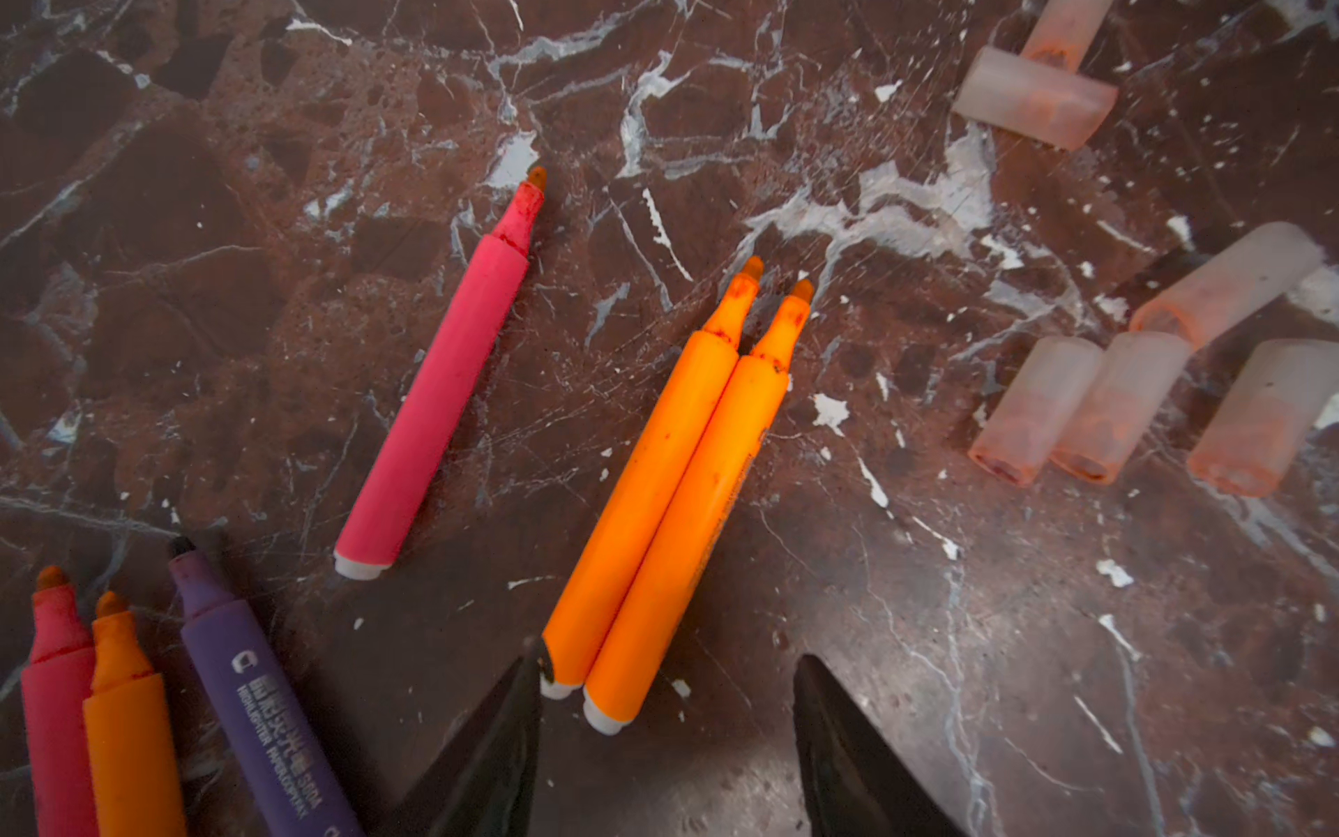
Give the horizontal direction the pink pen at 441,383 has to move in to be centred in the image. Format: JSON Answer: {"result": "right"}
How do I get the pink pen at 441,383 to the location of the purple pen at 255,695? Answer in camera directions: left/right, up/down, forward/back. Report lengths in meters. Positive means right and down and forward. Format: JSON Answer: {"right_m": -0.05, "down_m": 0.08, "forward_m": 0.00}
